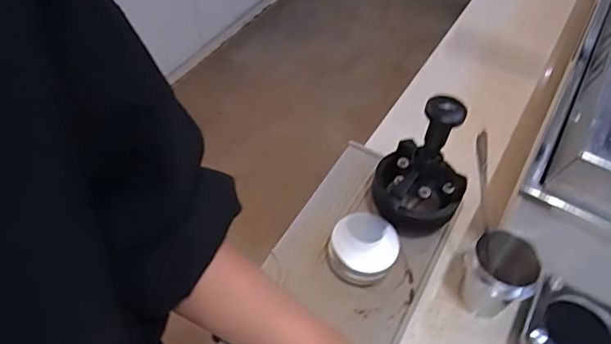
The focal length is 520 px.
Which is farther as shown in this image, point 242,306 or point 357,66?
point 357,66

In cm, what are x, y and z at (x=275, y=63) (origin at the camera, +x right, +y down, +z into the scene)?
(-11.0, -40.0, 189.8)

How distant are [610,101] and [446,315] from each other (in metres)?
0.24

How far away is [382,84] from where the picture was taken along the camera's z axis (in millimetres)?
1768

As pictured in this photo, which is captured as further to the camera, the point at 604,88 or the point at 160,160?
the point at 604,88

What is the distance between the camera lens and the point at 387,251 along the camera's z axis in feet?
1.56

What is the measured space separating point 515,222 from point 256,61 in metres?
1.58

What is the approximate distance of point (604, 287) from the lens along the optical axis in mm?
442

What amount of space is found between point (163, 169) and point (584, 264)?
36.9 cm

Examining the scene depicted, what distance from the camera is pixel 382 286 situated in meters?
0.48

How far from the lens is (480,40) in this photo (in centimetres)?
75.7

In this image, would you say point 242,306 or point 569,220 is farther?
point 569,220

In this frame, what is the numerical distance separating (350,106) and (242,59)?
0.46m

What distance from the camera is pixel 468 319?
0.47 meters

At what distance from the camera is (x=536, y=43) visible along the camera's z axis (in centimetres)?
73.4

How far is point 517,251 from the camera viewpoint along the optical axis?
450 millimetres

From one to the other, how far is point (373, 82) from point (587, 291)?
1402 mm

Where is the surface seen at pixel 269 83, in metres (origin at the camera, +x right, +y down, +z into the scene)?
(-0.133, -0.325, 1.884)

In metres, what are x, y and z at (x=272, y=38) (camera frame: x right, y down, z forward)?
(-0.124, -0.501, 1.930)

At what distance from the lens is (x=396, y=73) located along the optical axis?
179.0cm

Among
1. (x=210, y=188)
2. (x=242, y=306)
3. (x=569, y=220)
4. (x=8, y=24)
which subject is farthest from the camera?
(x=569, y=220)

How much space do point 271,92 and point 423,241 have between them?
4.684 feet

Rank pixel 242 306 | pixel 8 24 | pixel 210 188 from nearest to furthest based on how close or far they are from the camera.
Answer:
pixel 8 24 < pixel 242 306 < pixel 210 188
